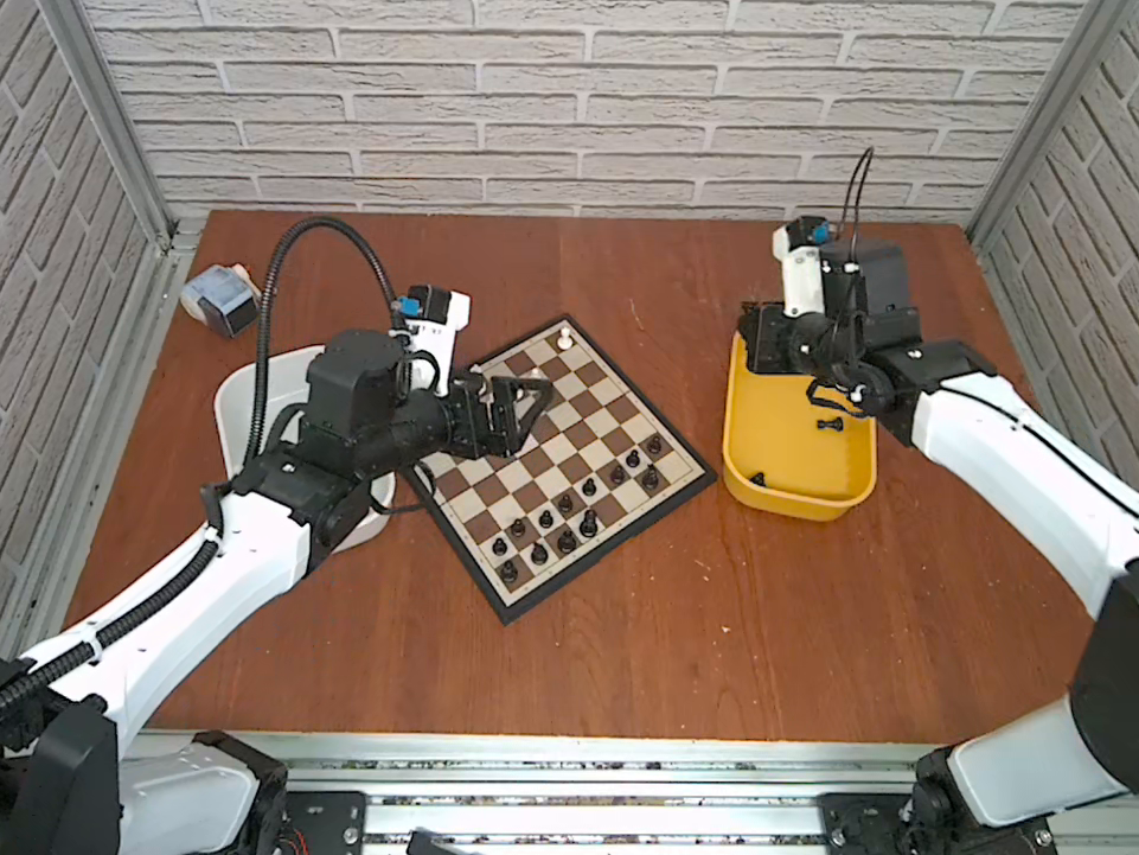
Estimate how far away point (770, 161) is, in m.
1.209
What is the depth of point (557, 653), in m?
0.866
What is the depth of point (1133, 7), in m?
0.984
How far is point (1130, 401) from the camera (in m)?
0.975
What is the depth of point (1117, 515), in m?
0.490
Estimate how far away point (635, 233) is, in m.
1.253
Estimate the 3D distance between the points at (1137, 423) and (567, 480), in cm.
64.5
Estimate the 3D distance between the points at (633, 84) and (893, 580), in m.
0.664
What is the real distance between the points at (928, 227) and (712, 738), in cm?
82.1
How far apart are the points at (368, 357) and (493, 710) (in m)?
0.408
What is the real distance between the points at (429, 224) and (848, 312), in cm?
70.5
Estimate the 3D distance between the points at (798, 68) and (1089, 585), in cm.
76.6
